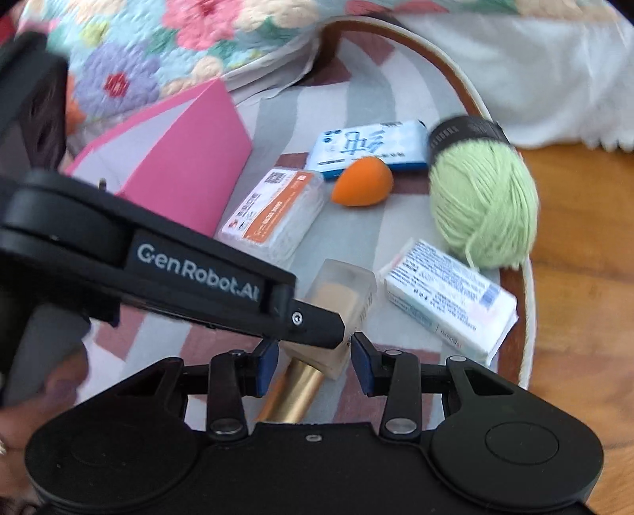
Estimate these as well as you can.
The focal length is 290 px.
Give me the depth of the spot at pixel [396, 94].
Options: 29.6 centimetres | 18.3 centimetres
29.6 centimetres
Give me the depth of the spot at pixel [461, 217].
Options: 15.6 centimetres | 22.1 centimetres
15.6 centimetres
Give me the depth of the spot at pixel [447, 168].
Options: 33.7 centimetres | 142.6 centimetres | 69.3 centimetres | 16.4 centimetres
16.4 centimetres
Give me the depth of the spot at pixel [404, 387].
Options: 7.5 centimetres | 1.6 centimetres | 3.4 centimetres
7.5 centimetres
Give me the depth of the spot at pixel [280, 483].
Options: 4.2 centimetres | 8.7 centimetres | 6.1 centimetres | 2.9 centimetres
4.2 centimetres
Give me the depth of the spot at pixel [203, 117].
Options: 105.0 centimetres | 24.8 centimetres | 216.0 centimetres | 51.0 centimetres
24.8 centimetres
